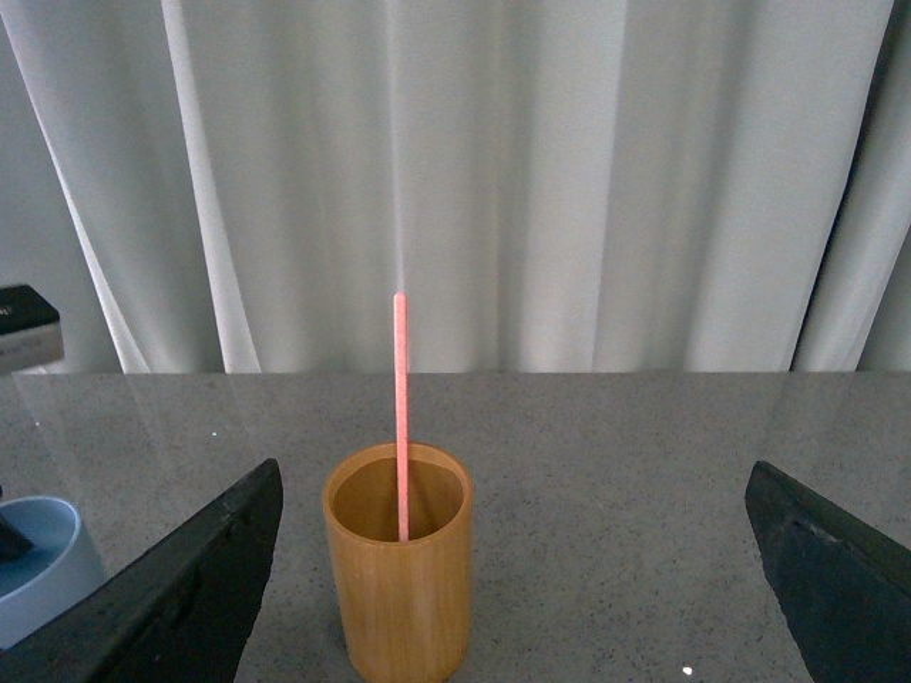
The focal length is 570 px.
**Question:** If I wanted my jaws lined up with the cup near x=403, y=594, how far would I slide sideways?
[A] right 3.5cm
[B] left 3.5cm
**Answer:** [B]

**Question:** What vertical offset, in the gripper frame, lies between the cup near x=403, y=594 and the gripper's approach axis?
[A] up 18.8cm
[B] down 18.8cm
**Answer:** [B]

**Question:** How far must the jaws travel forward to reach the level of the cup near x=403, y=594?
[A] 5.2cm
[B] 11.5cm
[C] 2.4cm
[D] 1.1cm
**Answer:** [B]

